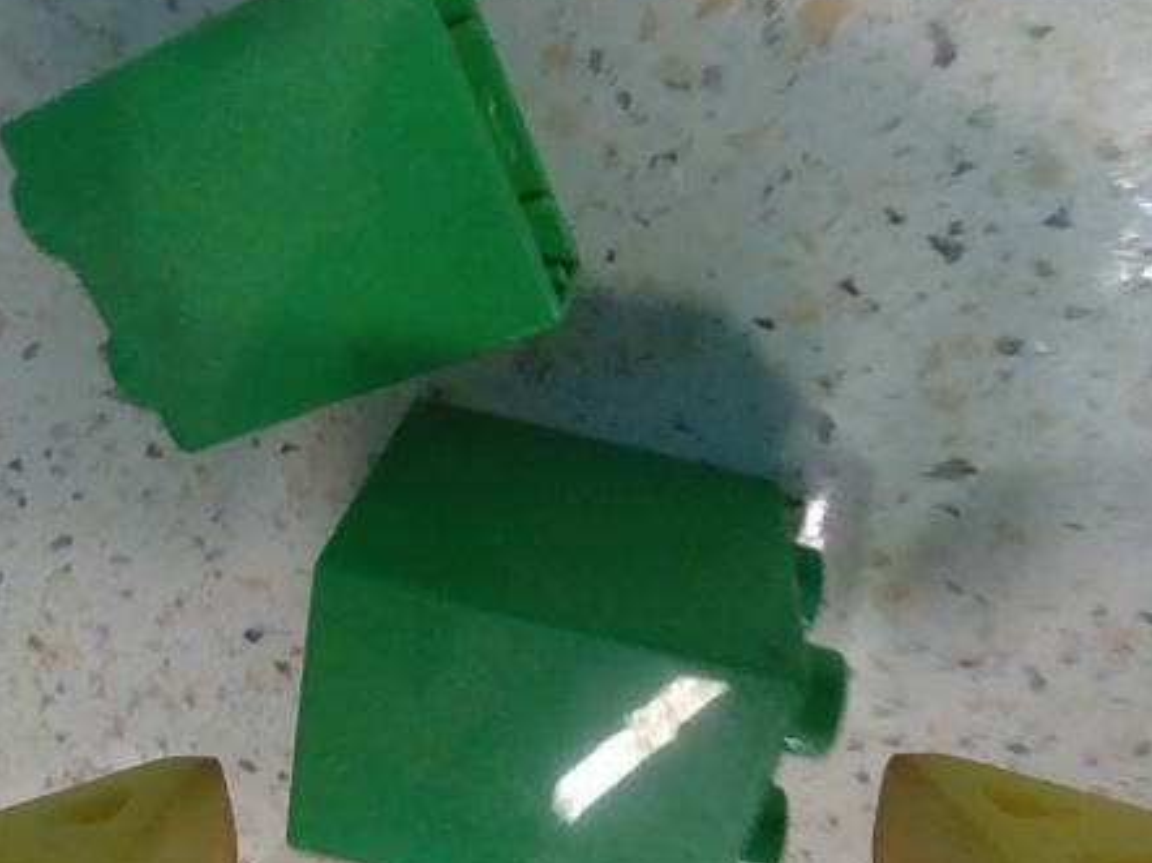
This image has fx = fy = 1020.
Query: Give me the width of the green lego seen at <301, 209>, please. I need it in centimetres. Answer in a sentence.
Result: I'd estimate 4.0 cm.
